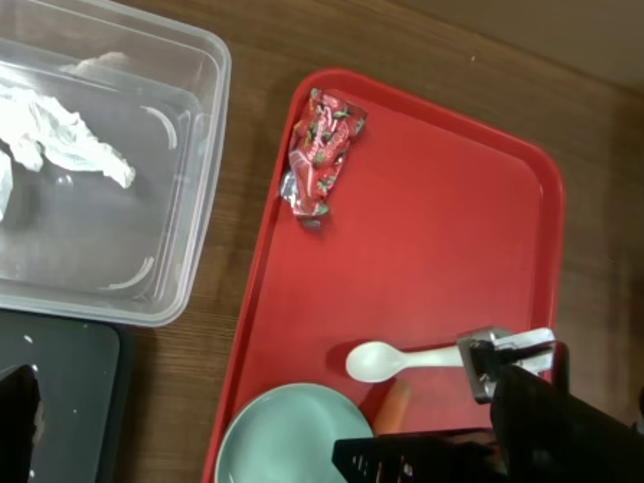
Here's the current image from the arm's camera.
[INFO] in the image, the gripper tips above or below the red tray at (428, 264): Below.
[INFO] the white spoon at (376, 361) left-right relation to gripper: Right.
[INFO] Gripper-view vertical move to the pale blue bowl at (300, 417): Down.
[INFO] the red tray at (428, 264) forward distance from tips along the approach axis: 299 mm.
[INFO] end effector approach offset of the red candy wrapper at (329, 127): 329 mm.
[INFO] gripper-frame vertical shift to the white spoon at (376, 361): 199 mm down.
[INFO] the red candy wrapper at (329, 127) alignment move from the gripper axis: 51 mm to the right, 31 mm down.
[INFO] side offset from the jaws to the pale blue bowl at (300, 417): 23 mm to the right.
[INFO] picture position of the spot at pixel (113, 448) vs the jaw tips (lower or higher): Lower.
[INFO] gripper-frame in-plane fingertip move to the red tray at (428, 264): 146 mm to the right, 150 mm down.
